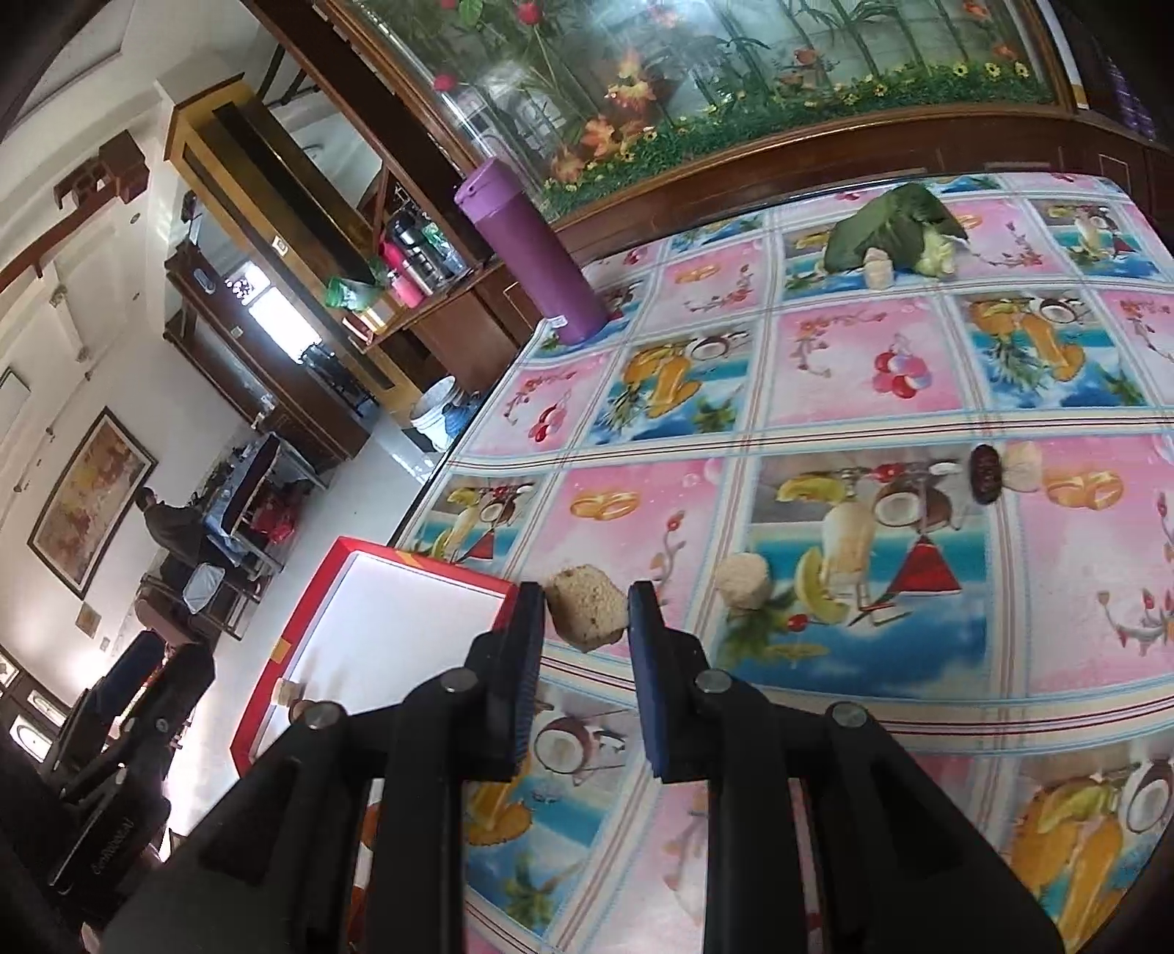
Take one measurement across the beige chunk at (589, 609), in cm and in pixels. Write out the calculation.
True size ~ 2.4 cm
Edges: (575, 567), (601, 646)
Size in the image = sqrt((601 - 575)**2 + (646 - 567)**2) = 83 px
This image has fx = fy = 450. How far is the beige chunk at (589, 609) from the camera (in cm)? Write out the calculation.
Distance from the camera = focal length * true size / size in the image = 450 * 2.4 / 83 = 13.0 cm
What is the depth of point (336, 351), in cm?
206.9
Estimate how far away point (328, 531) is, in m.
2.776
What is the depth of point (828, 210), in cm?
35.4
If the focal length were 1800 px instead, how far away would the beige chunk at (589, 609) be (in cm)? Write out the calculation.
Distance from the camera = focal length * true size / size in the image = 1800 * 2.4 / 83 = 52.0 cm
